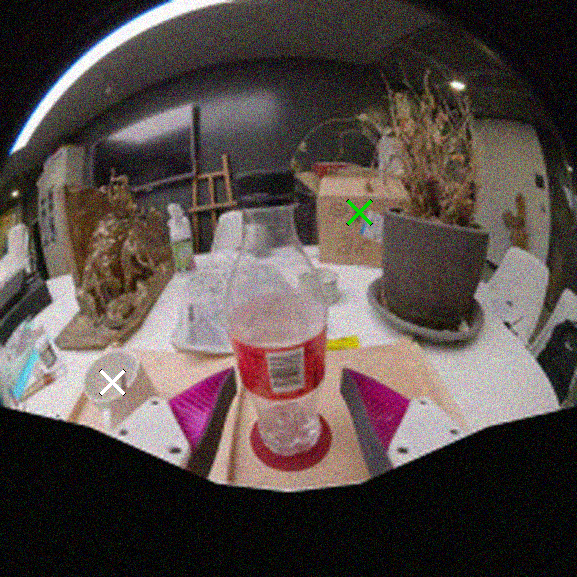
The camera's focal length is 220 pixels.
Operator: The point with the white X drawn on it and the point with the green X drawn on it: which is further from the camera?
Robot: The point with the green X drawn on it.
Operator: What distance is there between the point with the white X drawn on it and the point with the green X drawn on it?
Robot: Approx. 67.6cm.
